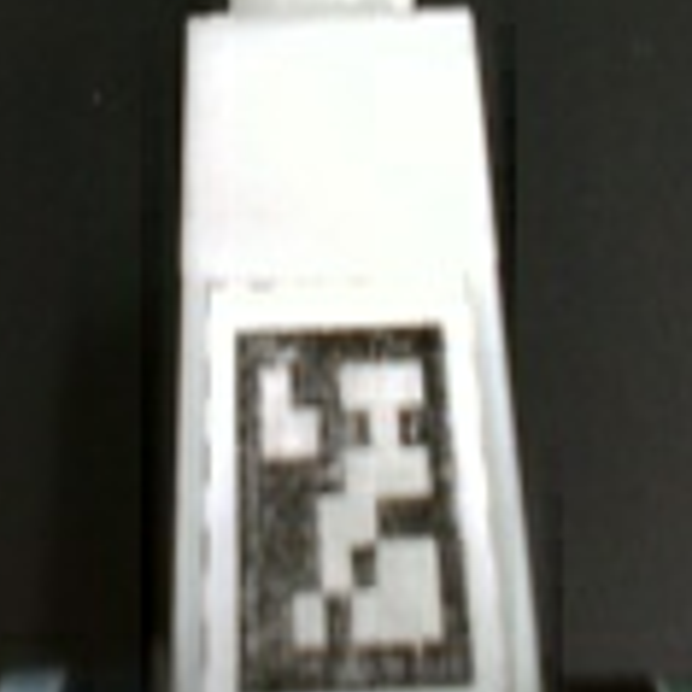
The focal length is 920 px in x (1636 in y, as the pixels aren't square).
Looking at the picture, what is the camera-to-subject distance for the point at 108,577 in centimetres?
10.9

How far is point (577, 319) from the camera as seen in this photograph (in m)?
0.13

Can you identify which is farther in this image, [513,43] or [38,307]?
[513,43]

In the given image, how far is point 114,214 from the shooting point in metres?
0.12

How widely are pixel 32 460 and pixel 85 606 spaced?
13 mm

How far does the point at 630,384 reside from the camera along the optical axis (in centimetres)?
12.4

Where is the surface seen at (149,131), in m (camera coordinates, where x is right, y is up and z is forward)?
(-0.028, 0.017, 0.128)

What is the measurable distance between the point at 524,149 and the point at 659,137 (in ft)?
0.07

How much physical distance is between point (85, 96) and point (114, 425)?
3.0 cm

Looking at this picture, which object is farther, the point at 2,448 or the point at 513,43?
the point at 513,43

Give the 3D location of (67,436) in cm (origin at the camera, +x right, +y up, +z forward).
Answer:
(-3.4, -0.6, 11.3)

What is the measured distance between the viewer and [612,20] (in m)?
0.14

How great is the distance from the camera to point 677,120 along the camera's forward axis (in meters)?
0.14

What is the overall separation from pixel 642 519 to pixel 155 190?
0.222 ft

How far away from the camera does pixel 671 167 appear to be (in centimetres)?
13.6

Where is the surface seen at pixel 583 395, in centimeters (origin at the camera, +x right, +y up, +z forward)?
(3.1, -0.4, 12.3)

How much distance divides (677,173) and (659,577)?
0.04 m

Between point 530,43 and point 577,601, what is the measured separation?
50 millimetres

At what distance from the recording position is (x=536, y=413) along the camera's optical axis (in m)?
0.12

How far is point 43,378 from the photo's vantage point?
0.12 metres
